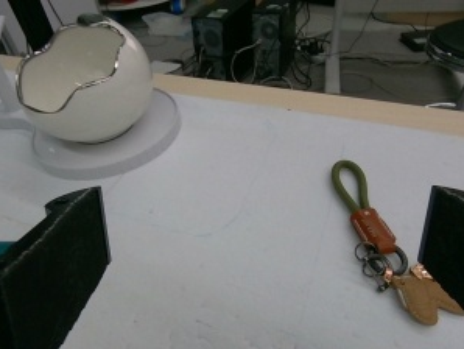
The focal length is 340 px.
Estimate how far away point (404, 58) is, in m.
1.804
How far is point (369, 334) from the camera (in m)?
0.212
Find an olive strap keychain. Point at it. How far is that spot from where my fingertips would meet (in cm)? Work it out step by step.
Where the fingertips would meet: pixel (253, 206), depth ≈ 11.2 cm
Olive strap keychain: pixel (422, 296), depth ≈ 21.9 cm
Forward = object depth - fingertip depth = 21.9 - 11.2 = 10.7 cm
Right of the fingertips ≈ 11.9 cm
Down from the fingertips ≈ 6.5 cm
Total distance = √(forward² + right² + down²) = √(10.7² + 11.9² + 6.5²) = 17.3 cm
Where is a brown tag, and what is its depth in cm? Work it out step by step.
Pixel: (372, 229)
Edges: (358, 211), (390, 253)
Size in pixels = √((390 - 358)² + (253 - 211)²) = 53 px
Real size ≈ 3.9 cm
Depth = focal length · real size / size in pixels = 340 · 3.9 / 53 = 25.0 cm
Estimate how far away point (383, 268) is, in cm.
23.5
